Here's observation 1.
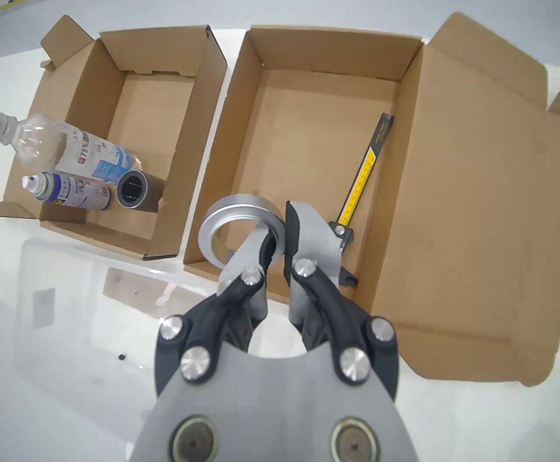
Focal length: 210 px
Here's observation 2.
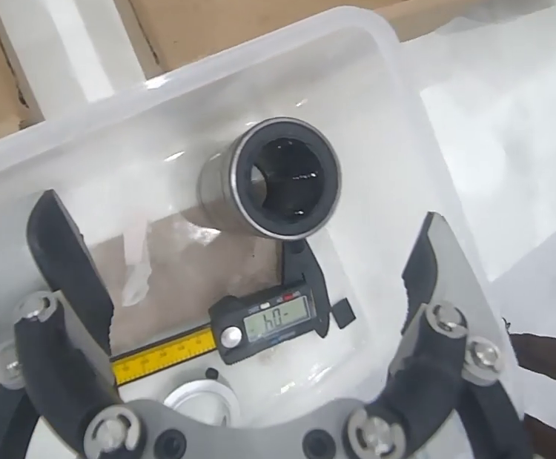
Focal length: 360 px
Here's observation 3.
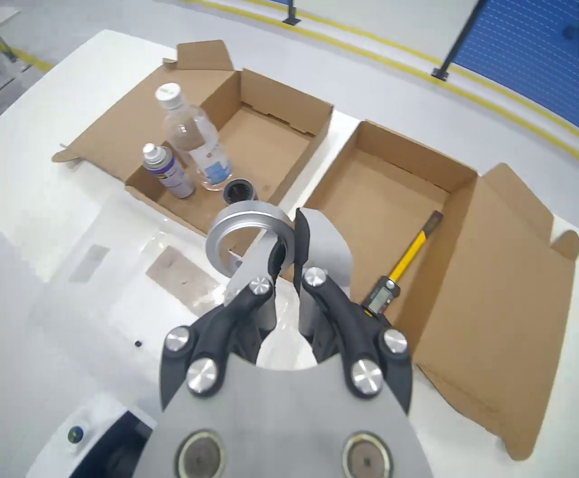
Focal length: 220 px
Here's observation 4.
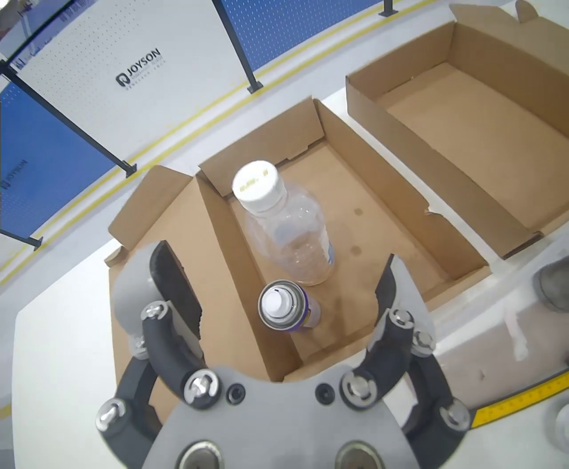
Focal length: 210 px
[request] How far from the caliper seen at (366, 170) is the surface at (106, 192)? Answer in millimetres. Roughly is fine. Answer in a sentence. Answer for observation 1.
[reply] It's about 405 millimetres.
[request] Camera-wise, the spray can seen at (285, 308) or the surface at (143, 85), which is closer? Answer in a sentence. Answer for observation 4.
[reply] The spray can seen at (285, 308) is closer to the camera.
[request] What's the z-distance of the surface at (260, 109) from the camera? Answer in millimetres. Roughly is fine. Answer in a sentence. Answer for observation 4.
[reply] I'd estimate 1830 millimetres.
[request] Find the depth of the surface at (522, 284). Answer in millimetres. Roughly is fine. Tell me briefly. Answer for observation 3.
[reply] Maybe 316 millimetres.
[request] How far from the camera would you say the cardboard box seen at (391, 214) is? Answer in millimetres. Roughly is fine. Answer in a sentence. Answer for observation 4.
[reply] I'd estimate 277 millimetres.
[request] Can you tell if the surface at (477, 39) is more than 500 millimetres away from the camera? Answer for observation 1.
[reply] No.
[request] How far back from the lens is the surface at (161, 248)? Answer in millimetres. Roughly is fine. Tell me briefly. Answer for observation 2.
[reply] 195 millimetres.
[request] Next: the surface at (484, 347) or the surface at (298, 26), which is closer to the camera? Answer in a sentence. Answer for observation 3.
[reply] That's the surface at (484, 347).
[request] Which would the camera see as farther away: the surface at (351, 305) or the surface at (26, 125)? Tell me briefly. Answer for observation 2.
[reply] The surface at (351, 305), I'd say.
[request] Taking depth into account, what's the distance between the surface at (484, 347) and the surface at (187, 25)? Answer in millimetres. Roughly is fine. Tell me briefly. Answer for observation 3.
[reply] About 3075 millimetres apart.
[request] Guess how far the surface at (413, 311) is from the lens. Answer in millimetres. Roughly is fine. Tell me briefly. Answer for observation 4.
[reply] Roughly 88 millimetres from the viewpoint.
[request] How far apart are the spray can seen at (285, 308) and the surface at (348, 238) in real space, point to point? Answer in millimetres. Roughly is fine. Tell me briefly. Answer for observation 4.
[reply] Close to 155 millimetres.
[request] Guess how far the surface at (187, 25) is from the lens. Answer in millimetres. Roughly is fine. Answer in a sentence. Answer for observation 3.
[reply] Its depth is about 2007 millimetres.
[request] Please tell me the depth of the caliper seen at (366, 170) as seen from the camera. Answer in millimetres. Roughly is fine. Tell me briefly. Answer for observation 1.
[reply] Looks like 270 millimetres.
